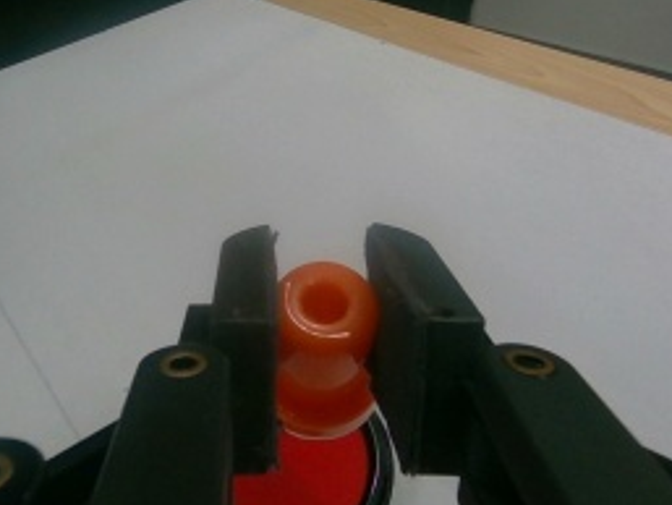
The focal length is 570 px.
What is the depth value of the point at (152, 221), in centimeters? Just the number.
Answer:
26.7
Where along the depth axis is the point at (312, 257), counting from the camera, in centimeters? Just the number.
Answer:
24.6
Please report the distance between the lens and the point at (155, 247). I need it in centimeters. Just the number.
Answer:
25.3
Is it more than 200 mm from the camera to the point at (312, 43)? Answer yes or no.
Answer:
Yes
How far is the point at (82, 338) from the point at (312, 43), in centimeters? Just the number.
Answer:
27.7
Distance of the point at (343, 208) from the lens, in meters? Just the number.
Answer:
0.270
